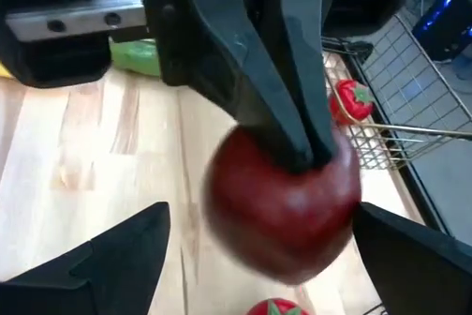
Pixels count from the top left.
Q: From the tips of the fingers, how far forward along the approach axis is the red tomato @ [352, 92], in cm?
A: 38.5 cm
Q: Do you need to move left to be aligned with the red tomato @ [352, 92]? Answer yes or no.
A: no
